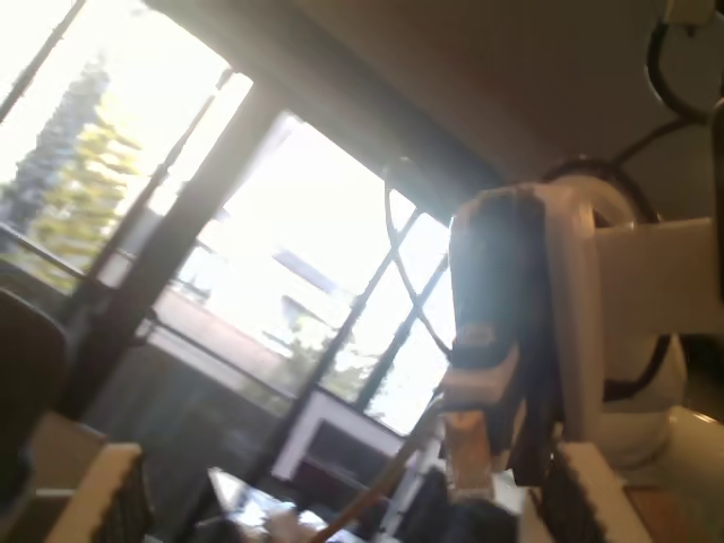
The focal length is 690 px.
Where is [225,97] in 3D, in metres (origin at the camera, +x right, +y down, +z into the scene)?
(-0.510, -0.663, 2.571)

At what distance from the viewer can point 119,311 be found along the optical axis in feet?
8.09

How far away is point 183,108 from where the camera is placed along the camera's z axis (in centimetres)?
258.0

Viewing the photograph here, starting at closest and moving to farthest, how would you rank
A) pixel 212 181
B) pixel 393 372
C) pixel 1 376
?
pixel 1 376
pixel 212 181
pixel 393 372

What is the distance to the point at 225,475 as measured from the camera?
2.17 metres

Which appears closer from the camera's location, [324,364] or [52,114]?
[52,114]

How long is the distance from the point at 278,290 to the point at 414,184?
2.435ft

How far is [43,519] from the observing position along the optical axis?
0.11 meters

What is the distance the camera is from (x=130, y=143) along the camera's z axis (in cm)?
261.2

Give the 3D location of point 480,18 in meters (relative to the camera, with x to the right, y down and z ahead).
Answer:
(0.339, -0.747, 2.013)

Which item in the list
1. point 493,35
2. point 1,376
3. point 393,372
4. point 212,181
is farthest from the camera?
point 393,372

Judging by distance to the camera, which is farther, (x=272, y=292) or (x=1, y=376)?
(x=272, y=292)

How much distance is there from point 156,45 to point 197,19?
8.53 inches

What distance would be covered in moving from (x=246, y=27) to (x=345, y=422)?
4.491 ft

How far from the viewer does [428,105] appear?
2349mm

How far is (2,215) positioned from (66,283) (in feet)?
1.09

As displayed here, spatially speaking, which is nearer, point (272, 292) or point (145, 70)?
point (145, 70)

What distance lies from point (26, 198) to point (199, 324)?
80.3 centimetres

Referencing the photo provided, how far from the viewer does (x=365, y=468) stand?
222.0 centimetres

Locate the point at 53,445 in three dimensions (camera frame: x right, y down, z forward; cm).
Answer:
(-93.2, 50.8, 209.8)

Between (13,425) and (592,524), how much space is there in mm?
1692

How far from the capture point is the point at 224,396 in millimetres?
2909

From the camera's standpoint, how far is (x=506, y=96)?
2203 millimetres
